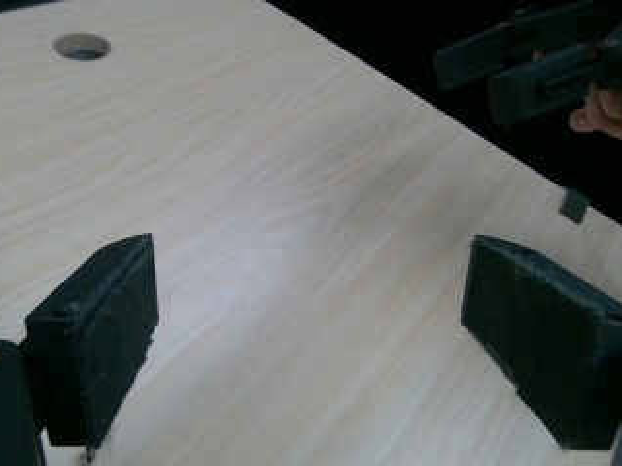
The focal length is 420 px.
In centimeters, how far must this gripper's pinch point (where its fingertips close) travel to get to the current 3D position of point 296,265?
17.9

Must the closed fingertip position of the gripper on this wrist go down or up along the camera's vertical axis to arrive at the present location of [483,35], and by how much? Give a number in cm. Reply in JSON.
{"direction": "up", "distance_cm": 12.6}

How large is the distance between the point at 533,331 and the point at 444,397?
0.662 ft

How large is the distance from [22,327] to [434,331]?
25.0cm

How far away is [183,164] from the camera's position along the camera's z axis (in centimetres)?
32.1

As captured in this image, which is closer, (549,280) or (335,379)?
(549,280)

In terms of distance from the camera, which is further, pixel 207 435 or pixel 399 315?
pixel 399 315

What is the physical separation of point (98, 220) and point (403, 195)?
0.242 metres

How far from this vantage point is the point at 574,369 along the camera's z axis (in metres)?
0.073

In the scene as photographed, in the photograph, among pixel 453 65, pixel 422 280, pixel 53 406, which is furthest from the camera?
pixel 422 280

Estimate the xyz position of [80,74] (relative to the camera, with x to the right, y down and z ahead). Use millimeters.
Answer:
(-204, -140, 355)

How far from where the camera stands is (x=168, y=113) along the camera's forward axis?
0.353 m

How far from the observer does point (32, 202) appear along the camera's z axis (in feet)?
0.863

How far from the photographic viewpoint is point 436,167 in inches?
15.93

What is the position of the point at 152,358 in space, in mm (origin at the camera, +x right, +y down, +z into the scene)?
(-88, 69, 226)

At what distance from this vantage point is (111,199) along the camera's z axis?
0.927 ft

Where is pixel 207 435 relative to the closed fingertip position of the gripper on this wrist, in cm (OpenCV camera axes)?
(-5.3, 9.6, 9.7)

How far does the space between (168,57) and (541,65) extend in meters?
0.335

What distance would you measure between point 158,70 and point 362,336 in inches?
11.98

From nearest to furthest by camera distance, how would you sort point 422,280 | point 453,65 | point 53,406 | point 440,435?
1. point 53,406
2. point 440,435
3. point 453,65
4. point 422,280

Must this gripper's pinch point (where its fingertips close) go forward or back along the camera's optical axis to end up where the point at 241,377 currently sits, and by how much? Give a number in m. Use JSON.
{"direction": "forward", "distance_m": 0.120}

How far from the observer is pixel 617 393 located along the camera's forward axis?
7.1 cm

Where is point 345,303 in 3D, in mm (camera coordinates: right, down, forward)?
(22, 47, 284)

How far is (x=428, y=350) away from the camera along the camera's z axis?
0.279 m

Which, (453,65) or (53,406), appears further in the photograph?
(453,65)

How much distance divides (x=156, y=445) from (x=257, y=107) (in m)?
0.293

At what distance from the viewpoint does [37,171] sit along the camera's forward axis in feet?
0.915
